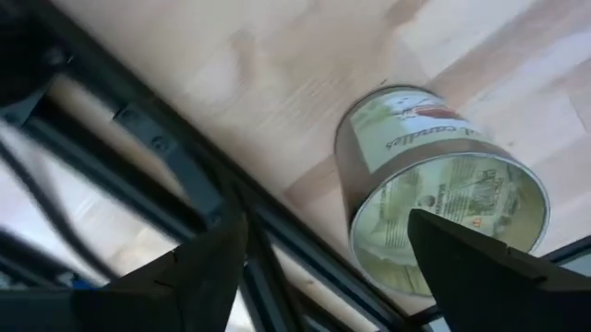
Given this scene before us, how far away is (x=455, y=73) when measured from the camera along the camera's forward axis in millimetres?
170

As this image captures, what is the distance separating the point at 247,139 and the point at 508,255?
162mm

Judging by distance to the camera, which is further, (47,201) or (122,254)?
(122,254)

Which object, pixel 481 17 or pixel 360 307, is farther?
pixel 360 307

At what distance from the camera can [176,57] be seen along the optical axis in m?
0.176

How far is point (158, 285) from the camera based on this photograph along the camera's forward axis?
0.193ft

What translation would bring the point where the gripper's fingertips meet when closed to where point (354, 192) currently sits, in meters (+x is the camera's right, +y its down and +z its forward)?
(0.015, -0.009, 0.023)

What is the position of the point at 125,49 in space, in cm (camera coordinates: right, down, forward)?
(-10.2, -7.1, 17.5)

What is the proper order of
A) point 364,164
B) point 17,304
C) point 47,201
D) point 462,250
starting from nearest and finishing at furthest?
point 17,304 → point 462,250 → point 364,164 → point 47,201

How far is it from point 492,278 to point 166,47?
187 mm

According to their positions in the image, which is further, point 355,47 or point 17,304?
point 355,47

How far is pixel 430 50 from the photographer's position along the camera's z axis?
0.538 feet

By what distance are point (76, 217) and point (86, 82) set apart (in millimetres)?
147

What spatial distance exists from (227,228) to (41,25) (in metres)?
0.141

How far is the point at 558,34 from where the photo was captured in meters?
0.156

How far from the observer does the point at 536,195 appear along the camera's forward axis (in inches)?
4.53

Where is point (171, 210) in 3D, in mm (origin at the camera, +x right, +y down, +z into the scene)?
(-97, 32, 228)

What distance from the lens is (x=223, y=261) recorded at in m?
0.083

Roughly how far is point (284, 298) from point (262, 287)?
1.4 cm

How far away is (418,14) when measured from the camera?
155 millimetres

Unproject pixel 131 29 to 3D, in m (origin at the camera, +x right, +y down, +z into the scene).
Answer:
(-0.095, -0.080, 0.169)

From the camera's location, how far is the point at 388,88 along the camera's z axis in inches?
6.95

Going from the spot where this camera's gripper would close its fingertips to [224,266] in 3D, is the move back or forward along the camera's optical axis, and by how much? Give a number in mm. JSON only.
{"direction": "back", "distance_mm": 26}

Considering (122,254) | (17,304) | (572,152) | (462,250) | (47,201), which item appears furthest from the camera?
(122,254)

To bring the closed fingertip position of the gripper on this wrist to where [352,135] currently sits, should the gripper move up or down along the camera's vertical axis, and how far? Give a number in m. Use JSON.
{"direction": "up", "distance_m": 0.038}

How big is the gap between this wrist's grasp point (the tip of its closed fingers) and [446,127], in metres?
0.067

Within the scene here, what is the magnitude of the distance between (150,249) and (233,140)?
0.488ft
